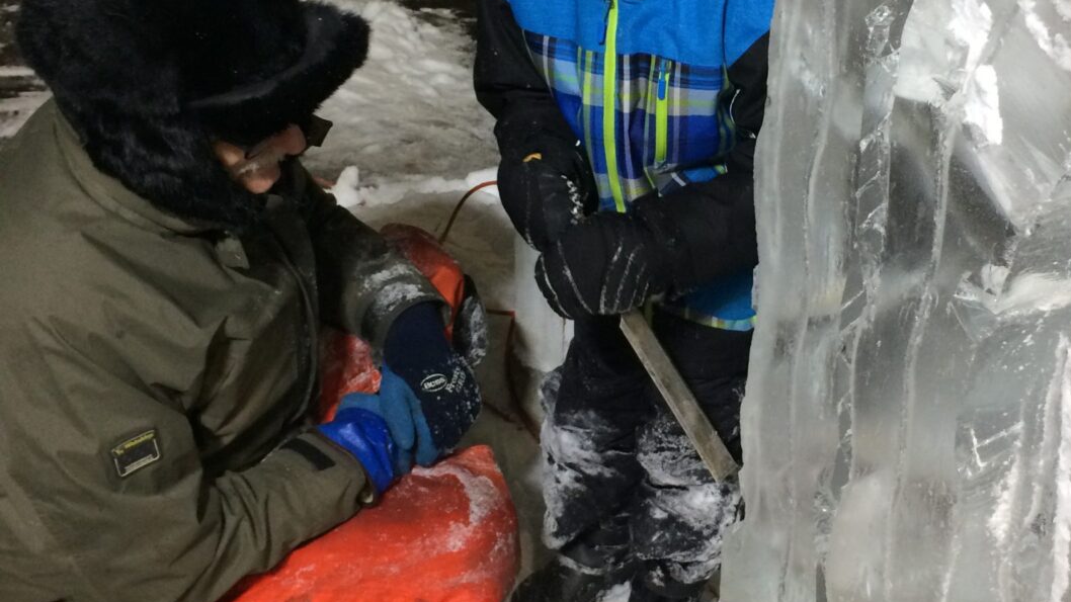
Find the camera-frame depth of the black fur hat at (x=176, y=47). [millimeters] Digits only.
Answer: 1764
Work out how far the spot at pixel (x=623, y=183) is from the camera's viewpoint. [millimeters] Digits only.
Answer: 2124
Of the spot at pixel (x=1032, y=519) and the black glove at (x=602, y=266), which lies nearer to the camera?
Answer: spot at pixel (x=1032, y=519)
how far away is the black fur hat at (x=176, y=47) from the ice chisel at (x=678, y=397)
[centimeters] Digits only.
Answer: 63.8
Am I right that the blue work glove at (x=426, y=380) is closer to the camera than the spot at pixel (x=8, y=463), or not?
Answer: no
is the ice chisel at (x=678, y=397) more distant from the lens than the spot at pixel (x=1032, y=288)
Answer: yes
